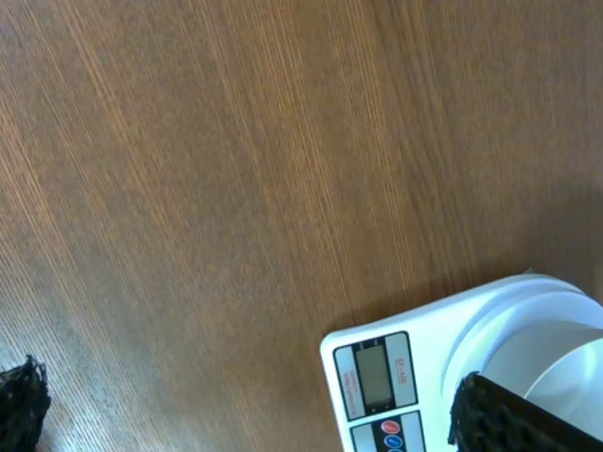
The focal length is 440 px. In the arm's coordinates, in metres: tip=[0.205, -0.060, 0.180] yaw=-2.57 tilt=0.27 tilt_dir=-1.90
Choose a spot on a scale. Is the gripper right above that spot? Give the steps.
Scale: pixel (397, 361)
Going straight down, the gripper lands at: (191, 209)
Offset right in the picture: about 0.144 m
Offset up in the picture: about -0.114 m
Picture right, in the arm's axes = (cos(yaw), sin(yaw)) = (cos(-2.57), sin(-2.57)) = (-0.841, -0.541)
Picture up, in the arm's axes = (-sin(yaw), cos(yaw)) = (0.541, -0.841)
Move = offset right * picture right + offset up * picture up = 0.144 * (-0.841, -0.541) + (-0.114) * (0.541, -0.841) = (-0.183, 0.018) m
Goal = tip + move = (0.205, -0.060) + (-0.183, 0.018) = (0.022, -0.042) m
Distance to move = sqrt((-0.183)^2 + 0.018^2) = 0.184 m
Lined up (within 0.02 m)? 0.184 >= 0.02, so no
